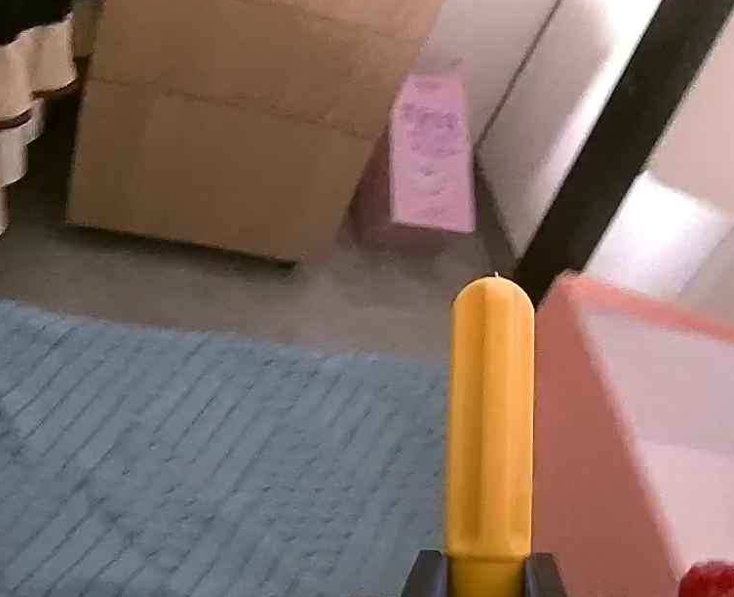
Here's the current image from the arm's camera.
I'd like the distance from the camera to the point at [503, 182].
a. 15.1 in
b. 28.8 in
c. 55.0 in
c
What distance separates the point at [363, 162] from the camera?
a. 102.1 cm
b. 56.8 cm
a
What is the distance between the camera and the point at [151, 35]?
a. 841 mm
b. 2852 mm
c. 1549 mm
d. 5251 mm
a
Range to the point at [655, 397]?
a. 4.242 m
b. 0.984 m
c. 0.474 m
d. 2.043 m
c
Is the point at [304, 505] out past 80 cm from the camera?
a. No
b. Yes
a
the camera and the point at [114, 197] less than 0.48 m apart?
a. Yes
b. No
b
